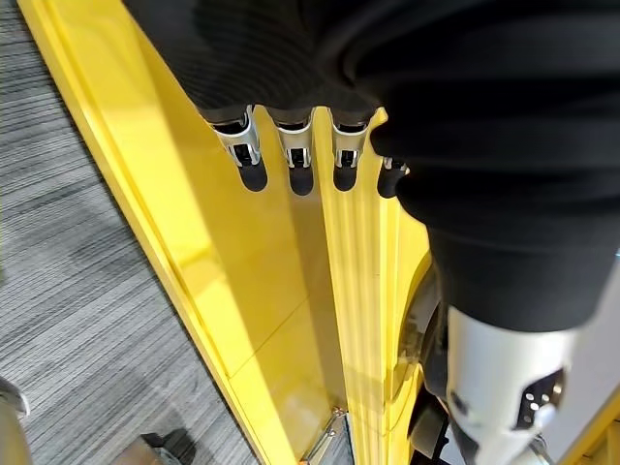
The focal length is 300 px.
Depth-wise, which is further back, pixel 336,117 or pixel 71,174? It would be pixel 71,174.
Identify the one closer to the camera: pixel 66,421 or pixel 475,406. Pixel 475,406 is closer.
Of pixel 151,321 and pixel 462,319, which has the smaller depth? Pixel 462,319 is nearer the lens.
Quick one: depth of pixel 556,368, in cm? That's 6.5 centimeters.
Quick check: how far is pixel 71,174 from pixel 556,368, in cm? 62.1 centimeters or so.
How far off is pixel 151,321 from pixel 475,406, in cm? That's roughly 67.2 centimeters.
